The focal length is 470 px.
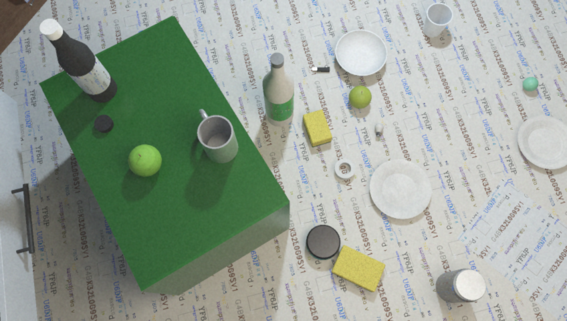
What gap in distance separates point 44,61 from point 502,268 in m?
1.36

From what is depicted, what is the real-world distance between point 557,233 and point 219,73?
38.81 inches

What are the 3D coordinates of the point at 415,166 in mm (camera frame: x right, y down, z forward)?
(345, 17, 1222)

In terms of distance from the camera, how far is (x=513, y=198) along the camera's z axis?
47.62 inches

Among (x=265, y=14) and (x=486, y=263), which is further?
(x=265, y=14)

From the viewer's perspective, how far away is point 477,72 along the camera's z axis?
1.32 m

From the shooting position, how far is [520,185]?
4.004 ft

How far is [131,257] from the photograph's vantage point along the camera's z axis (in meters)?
0.88

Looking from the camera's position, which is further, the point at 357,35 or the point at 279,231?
the point at 357,35

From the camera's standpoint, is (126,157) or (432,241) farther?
(432,241)

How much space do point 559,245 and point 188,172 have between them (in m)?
0.93

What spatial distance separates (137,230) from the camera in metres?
0.89

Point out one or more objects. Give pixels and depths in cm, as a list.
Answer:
- plate (543, 141): 125.2 cm
- bottle (278, 92): 108.8 cm
- cup (437, 17): 134.3 cm

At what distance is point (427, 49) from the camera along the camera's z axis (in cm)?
134.3

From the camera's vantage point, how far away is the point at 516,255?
3.828 feet

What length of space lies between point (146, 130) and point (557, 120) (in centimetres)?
106.1

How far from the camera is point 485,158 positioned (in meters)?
1.24

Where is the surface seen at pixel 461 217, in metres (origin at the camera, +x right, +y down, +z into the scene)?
(0.455, 0.145, 1.197)
